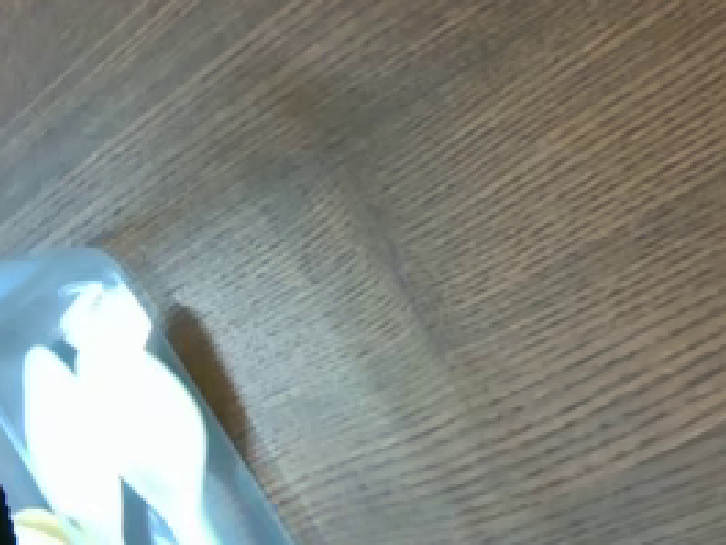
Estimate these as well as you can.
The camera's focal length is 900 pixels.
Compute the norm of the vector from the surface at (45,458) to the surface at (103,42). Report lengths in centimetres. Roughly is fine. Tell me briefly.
As the crow flies, the surface at (45,458) to the surface at (103,42) is 13 cm.

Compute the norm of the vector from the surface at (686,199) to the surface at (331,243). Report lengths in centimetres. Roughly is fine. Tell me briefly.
As the crow flies, the surface at (686,199) to the surface at (331,243) is 9 cm.

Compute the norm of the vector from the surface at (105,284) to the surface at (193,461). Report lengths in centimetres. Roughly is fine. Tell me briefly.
As the crow flies, the surface at (105,284) to the surface at (193,461) is 6 cm.

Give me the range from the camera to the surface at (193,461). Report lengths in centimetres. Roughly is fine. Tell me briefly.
The distance between the lens and the surface at (193,461) is 28 cm.

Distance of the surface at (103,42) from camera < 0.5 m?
yes

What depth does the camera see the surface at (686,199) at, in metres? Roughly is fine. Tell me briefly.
From where the picture was taken, the surface at (686,199) is about 0.20 m away.

